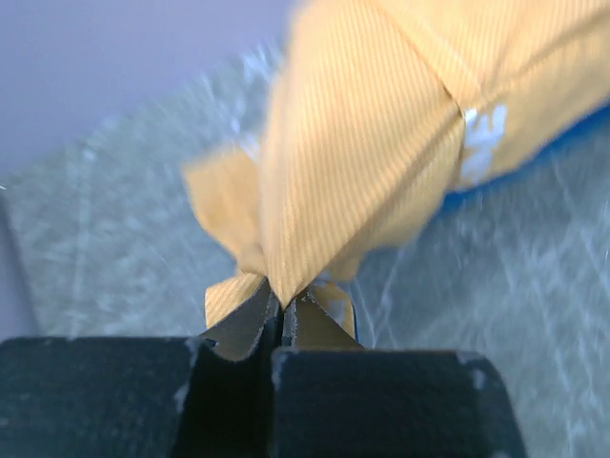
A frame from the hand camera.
Q1. Which is closer to the camera if you compare point <596, 304> and point <220, 57>?
A1. point <596, 304>

Q2. Range to point <98, 164>?
A2. 544 mm

Q3. How far off is point <167, 192> from whoever took this picture?
A3. 520 mm

Q4. Let me check the distance from point <596, 304> to point <167, 192>.
A4. 554 mm

Q5. Please tell me the depth of point <226, 258> as seen from the camera.
A5. 479 mm

